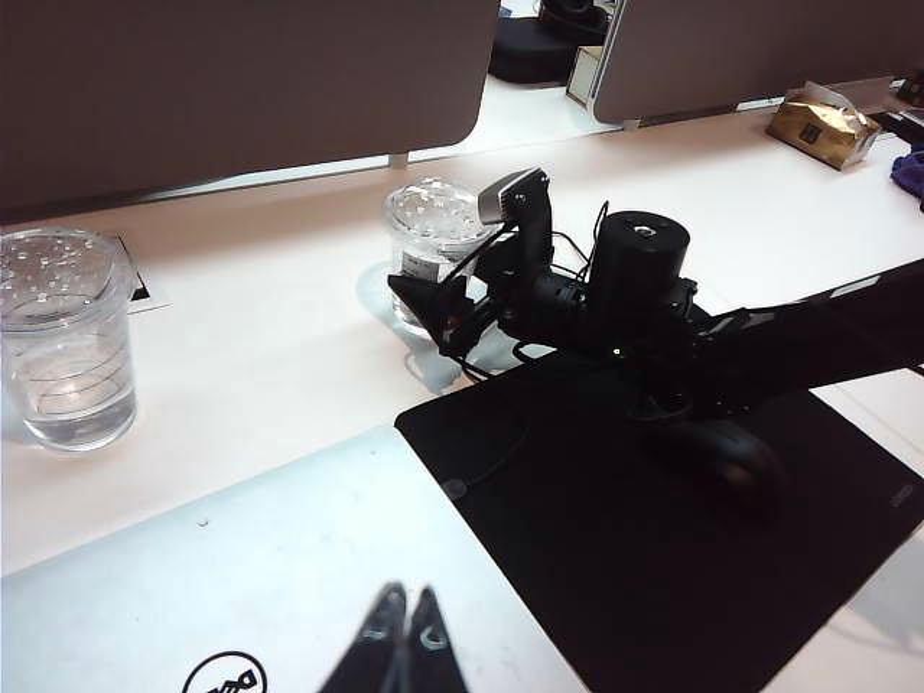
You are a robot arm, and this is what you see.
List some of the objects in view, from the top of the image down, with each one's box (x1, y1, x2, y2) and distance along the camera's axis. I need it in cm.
1. dark desk divider: [0, 0, 497, 222]; 54.8 cm
2. dark desk divider: [592, 0, 924, 123]; 91.7 cm
3. gold foil package: [767, 82, 879, 169]; 102.8 cm
4. black mouse pad: [396, 355, 924, 693]; 44.1 cm
5. silver laptop: [1, 427, 585, 693]; 37.5 cm

